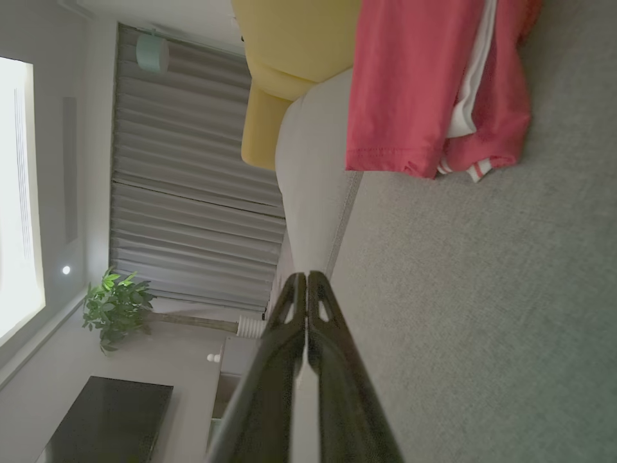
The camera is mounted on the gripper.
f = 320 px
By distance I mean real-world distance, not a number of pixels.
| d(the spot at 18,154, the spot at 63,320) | 1.7m |
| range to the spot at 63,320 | 3.1m |
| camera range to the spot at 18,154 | 2.4m |
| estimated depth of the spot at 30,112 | 2.4m |
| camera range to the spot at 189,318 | 3.4m |
